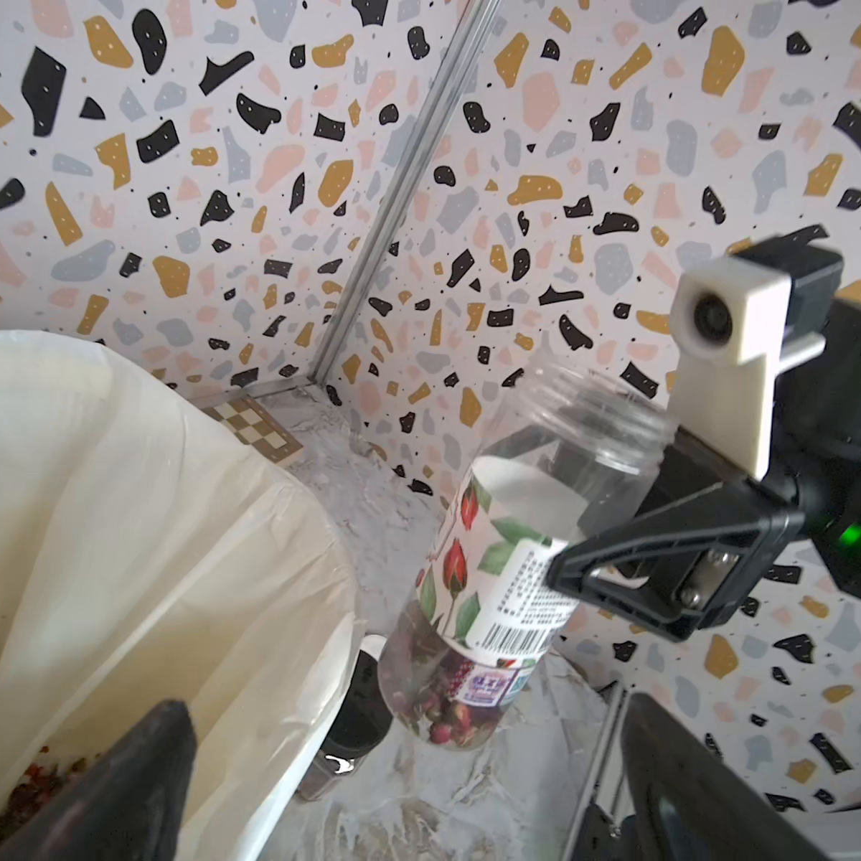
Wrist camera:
Give the lateral move that would center the gripper on the white bag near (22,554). Round it. -> Left by 10 inches.
How far to go forward till I'm level with the white bag? Round it. -> 7 inches.
How far in front of the end effector tip, along its axis, is the rose-printed paper label near (491,608)? Round it. -> 3 inches.
Looking at this frame, should the TCP go left to align with the rose-printed paper label near (491,608)? Yes or no? -> No.
